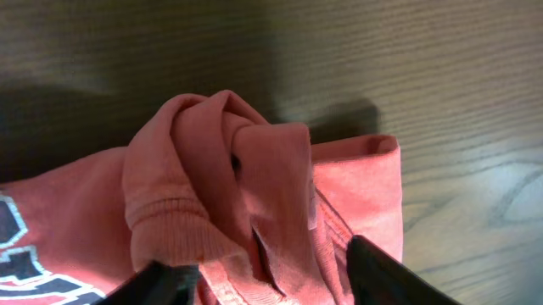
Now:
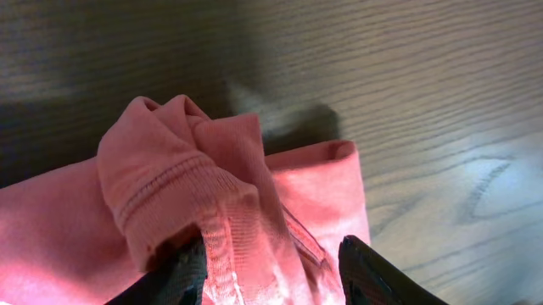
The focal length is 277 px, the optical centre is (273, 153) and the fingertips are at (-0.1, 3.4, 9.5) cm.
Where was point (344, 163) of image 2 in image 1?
[386, 158]
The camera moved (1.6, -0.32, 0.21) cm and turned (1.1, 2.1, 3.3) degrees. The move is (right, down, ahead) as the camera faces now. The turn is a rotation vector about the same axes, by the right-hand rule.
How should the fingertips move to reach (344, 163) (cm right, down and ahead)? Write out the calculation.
In image 1: (386, 158)
Lens distortion: small
Corrected for the turn = (386, 158) rotated by (-1.1, -2.1, -3.3) degrees = (375, 157)
Parallax in x = 375 - 344 = 31 px
Pixels from centre = 375 - 273 = 102 px
Depth = (focal length × move right - pixels from centre × move ahead) / parallax = (277 × 1.6 - 102 × 0.21) / 31 = (443.2 - 21.42) / 31 = 421.78 / 31 = 13.6 cm
Right of the camera = (x - centre x) × depth / focal length = (344 - 273) × 13.6 / 277 = 3.5 cm
Down from the camera = (y - centre y) × depth / focal length = (163 - 153) × 13.6 / 277 = 0.5 cm
Offset = (right, down, depth) - fingertips = (3.5, 0.5, 13.6) - (-0.1, 3.4, 9.5) = (3.6, -2.9, 4.1) cm
Between the fingers? no
